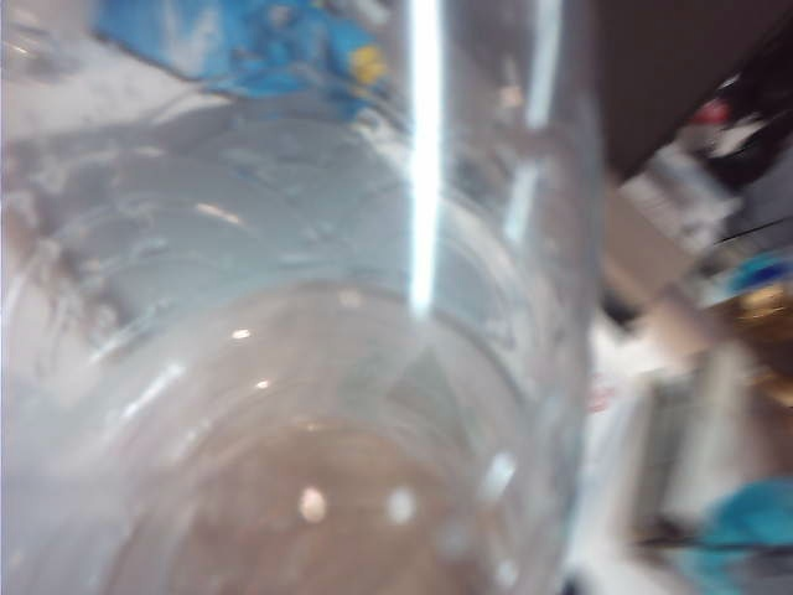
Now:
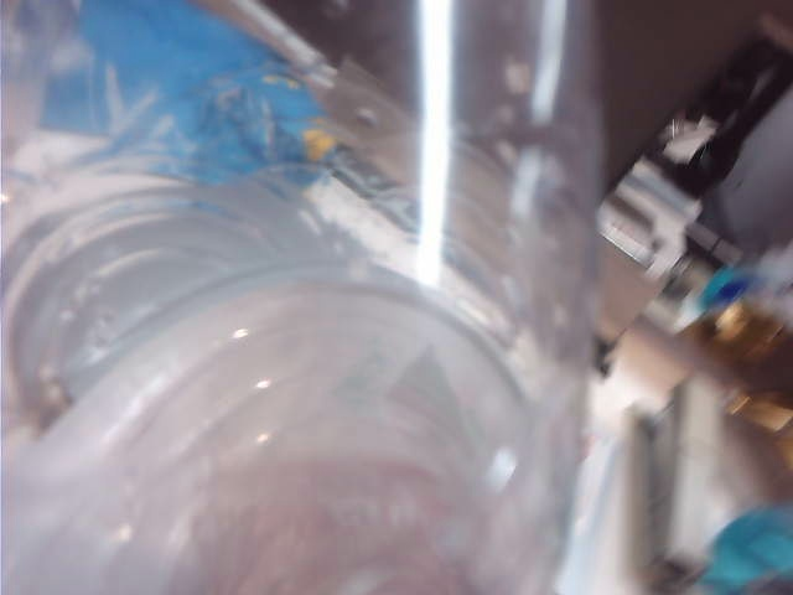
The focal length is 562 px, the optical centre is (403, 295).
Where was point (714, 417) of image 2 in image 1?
[732, 391]
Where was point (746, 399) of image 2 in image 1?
[766, 377]
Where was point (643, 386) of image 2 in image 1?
[665, 354]
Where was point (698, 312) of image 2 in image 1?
[727, 293]
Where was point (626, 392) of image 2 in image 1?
[647, 357]
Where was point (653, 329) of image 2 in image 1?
[682, 301]
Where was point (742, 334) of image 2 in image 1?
[771, 318]
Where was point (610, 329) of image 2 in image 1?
[639, 295]
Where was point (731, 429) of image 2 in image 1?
[747, 403]
